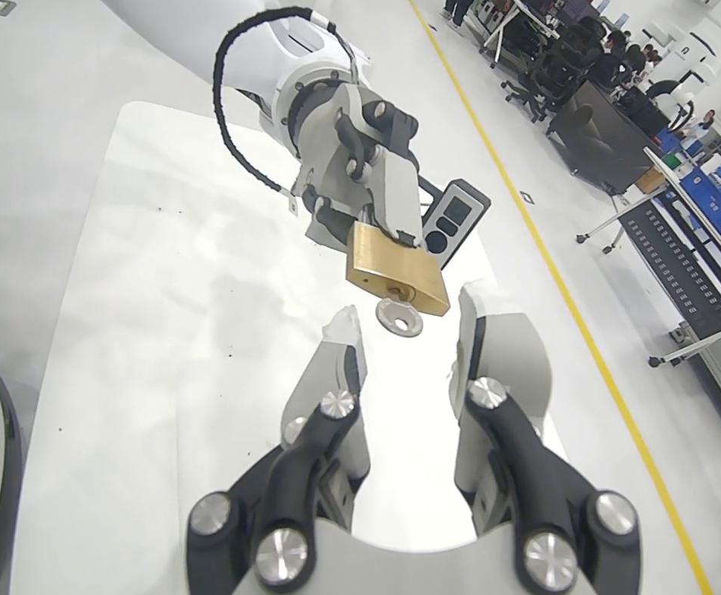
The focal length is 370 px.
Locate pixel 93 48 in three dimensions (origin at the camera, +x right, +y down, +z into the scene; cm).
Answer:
(-119.8, -111.9, 167.4)

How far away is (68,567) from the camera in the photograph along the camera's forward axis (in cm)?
25.4

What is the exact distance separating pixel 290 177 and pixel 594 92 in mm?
4542

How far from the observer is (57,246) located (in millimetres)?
1159

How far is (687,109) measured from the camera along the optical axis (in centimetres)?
318.1

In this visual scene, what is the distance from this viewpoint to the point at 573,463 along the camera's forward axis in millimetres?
1446

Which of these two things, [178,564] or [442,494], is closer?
[178,564]

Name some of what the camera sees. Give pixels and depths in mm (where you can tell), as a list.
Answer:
- key (401,317)
- lock (397,279): 175 mm

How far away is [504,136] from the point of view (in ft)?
11.62

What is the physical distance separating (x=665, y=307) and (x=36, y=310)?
4.09 m

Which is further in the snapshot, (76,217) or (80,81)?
(80,81)

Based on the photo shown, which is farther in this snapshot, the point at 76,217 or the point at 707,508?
the point at 707,508

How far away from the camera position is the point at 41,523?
0.27m

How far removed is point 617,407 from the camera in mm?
1807

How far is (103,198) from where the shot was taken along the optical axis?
435 millimetres

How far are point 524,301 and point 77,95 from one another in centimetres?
230.8

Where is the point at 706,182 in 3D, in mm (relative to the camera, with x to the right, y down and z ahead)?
(2193, -744, 2004)

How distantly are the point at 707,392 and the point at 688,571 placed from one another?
1638 millimetres
